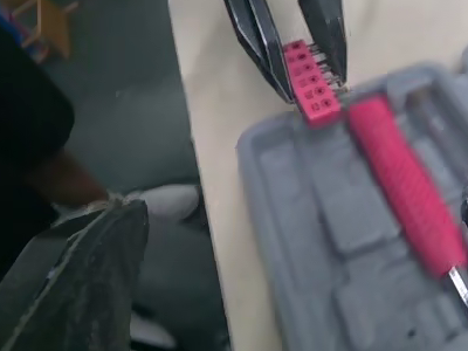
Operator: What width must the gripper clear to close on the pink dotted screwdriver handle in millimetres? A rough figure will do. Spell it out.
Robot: Twenty-two millimetres.
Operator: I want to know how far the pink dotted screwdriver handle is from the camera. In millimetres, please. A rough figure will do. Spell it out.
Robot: One hundred ninety-six millimetres.
